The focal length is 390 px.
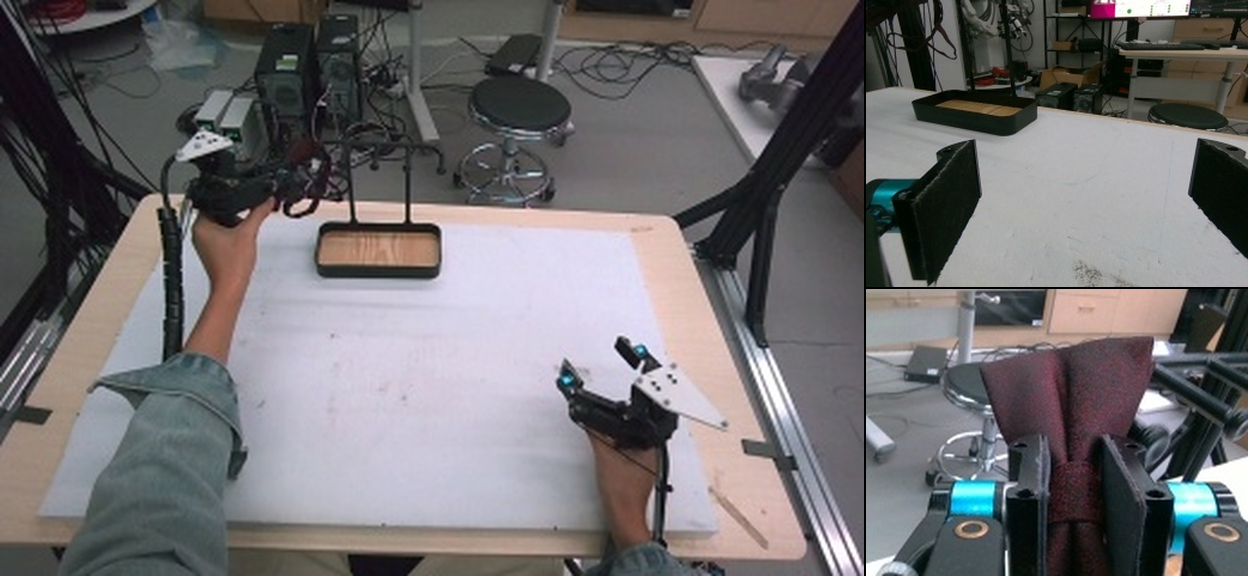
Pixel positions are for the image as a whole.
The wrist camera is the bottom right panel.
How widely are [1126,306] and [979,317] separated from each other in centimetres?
119.2

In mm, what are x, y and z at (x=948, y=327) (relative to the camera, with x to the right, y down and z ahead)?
(-501, -476, 1802)

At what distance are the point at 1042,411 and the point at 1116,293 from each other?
3.084 m

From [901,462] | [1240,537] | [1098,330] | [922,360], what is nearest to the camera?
[1240,537]

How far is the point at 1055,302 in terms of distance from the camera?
274.7 centimetres

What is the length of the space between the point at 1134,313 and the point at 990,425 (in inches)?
89.41

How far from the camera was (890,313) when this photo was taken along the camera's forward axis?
1562 millimetres

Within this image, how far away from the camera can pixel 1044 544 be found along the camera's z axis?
8.0 centimetres

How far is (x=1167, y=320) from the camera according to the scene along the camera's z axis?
344.1 cm

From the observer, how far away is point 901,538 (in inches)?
44.04

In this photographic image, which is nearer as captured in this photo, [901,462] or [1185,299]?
[901,462]

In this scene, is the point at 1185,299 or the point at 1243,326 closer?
the point at 1243,326

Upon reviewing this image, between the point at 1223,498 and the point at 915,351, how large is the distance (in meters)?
2.413

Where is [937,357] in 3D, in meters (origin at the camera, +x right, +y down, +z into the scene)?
(-0.694, -0.433, 2.263)

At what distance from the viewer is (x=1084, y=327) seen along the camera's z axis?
2.999 meters

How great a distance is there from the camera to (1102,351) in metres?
0.122

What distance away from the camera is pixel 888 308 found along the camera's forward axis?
1.557 metres
